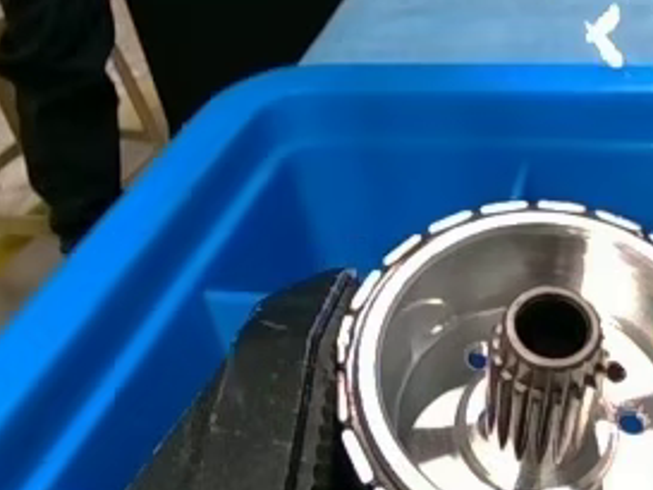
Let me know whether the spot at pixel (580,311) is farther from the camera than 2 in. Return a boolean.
True
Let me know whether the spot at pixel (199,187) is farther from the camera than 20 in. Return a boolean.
False
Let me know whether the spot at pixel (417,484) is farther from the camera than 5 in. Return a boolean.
False
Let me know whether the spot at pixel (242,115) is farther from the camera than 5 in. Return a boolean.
True
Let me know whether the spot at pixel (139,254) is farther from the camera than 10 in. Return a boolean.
False
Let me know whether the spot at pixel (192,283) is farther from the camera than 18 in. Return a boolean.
False
